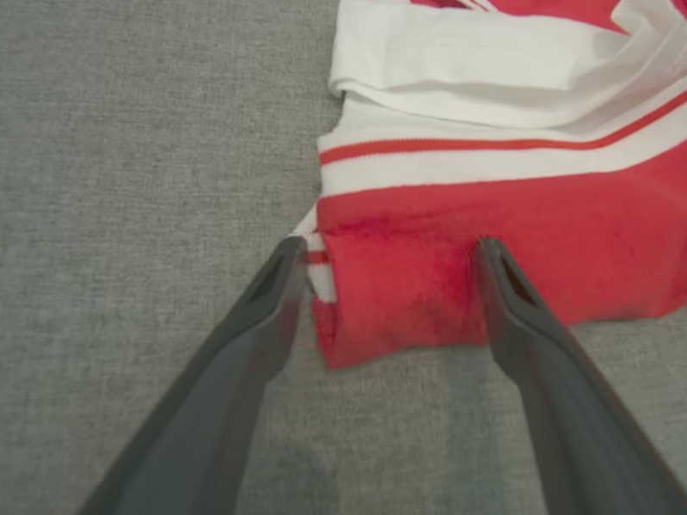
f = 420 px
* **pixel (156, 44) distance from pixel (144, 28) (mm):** 9
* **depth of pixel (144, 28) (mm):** 139
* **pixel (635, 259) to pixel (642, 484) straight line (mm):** 79
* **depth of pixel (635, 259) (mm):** 110
